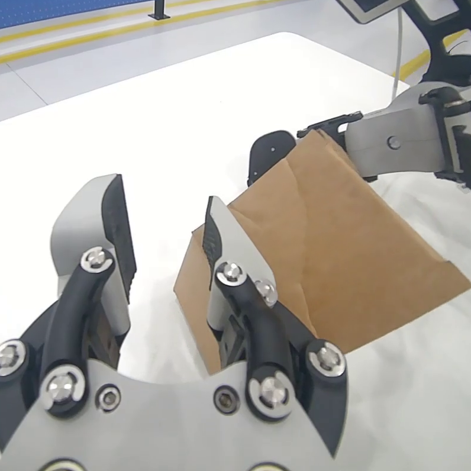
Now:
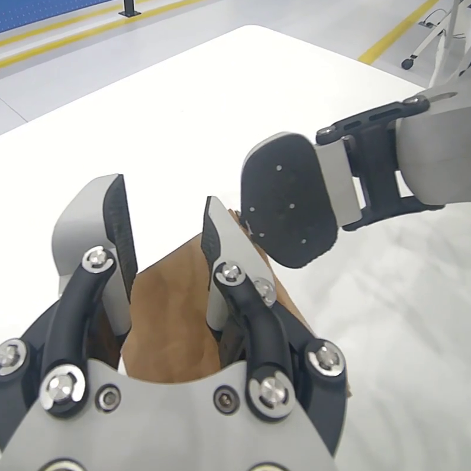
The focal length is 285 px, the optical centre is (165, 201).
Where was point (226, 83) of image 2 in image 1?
[263, 81]
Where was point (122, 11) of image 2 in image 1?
[152, 13]
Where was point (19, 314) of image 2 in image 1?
hidden
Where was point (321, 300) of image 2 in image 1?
hidden
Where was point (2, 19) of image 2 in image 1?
[36, 9]
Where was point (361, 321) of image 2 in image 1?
hidden
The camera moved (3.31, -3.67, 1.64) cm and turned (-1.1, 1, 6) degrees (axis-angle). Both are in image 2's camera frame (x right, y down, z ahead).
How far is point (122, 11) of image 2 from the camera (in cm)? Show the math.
Same point in image 1: (152, 13)
Lens distortion: too large to triangulate
Depth by eye ≈ 231.3 cm
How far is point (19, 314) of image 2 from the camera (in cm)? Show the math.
Same point in image 1: hidden, so can't triangulate
Depth by eye ≈ 22.4 cm
